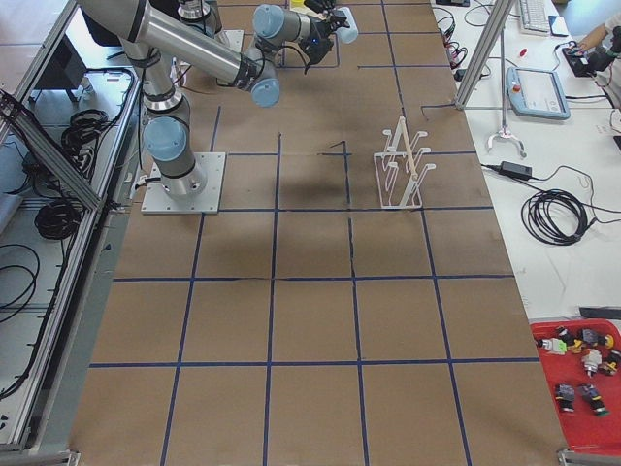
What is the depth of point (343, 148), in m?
1.308
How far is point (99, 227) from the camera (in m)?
2.054
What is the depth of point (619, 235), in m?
1.201
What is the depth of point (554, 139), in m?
1.419
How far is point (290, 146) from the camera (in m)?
1.316
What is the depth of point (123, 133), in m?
2.251
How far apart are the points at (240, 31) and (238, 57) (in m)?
0.927
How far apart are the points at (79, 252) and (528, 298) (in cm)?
200.8
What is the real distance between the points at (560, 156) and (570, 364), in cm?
79.0
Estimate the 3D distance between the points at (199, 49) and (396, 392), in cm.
95.2
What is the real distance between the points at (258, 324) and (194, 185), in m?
0.507
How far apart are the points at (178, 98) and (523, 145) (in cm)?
127.4
